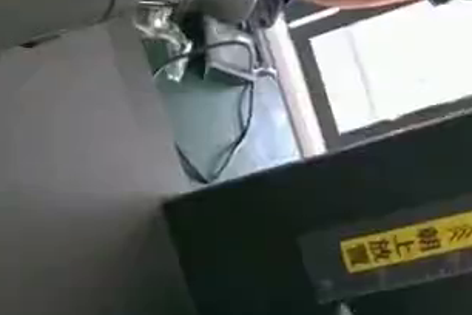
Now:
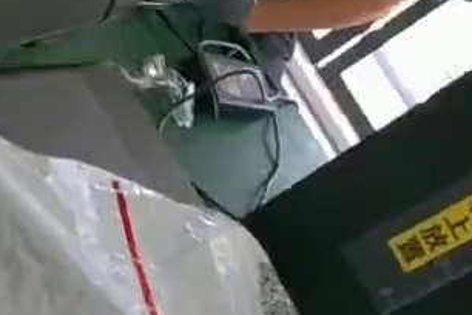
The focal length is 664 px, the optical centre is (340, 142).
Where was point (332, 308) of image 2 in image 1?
[275, 285]
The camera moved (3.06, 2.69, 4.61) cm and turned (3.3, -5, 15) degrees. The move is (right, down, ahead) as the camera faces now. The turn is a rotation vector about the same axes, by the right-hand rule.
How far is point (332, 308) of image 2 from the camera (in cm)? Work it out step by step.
Match in image 1: (275, 285)
Lens distortion: small
Without the rotation = (275, 285) rotated by (-3.3, 5, -15) degrees = (377, 329)
Disparity in x = 377 - 332 = 45 px
Pixels from centre = 377 - 340 = 37 px
Depth = (focal length * move right - pixels from centre * move ahead) / disparity = (664 * 3.06 - 37 * 4.61) / 45 = (2031.84 - 170.57) / 45 = 1861.27 / 45 = 41.4 cm
